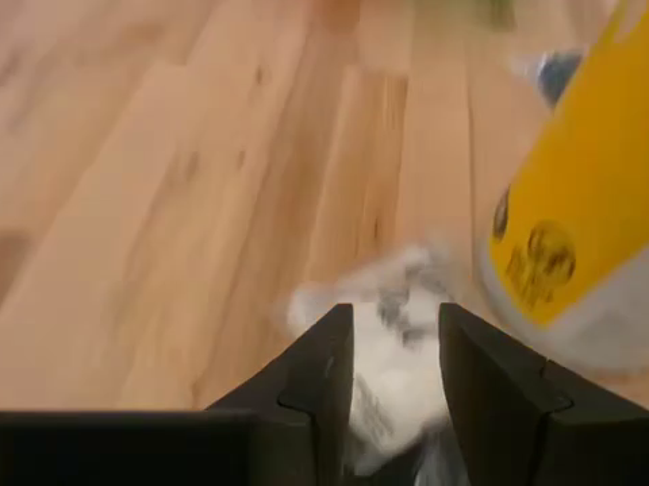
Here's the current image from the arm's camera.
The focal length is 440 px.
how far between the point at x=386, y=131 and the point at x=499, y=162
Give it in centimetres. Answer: The point at x=386, y=131 and the point at x=499, y=162 sit about 7.6 centimeters from each other.
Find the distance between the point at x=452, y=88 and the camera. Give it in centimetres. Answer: In camera coordinates, the point at x=452, y=88 has a depth of 31.0 centimeters.
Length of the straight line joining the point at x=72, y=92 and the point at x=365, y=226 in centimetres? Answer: The actual distance between the point at x=72, y=92 and the point at x=365, y=226 is close to 20.5 centimeters.
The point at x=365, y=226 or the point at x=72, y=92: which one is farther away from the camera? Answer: Looking at the point at x=365, y=226 and the point at x=72, y=92, the one further back is the point at x=72, y=92.
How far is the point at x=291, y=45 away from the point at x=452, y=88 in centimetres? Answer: Measured in 3D, the distance from the point at x=291, y=45 to the point at x=452, y=88 is 12.3 centimeters.
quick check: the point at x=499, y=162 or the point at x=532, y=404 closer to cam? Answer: The nearer to the camera, of the point at x=499, y=162 and the point at x=532, y=404, is the point at x=532, y=404.
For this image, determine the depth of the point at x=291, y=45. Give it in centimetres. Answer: Measured from the camera, the point at x=291, y=45 is 32.7 centimeters away.
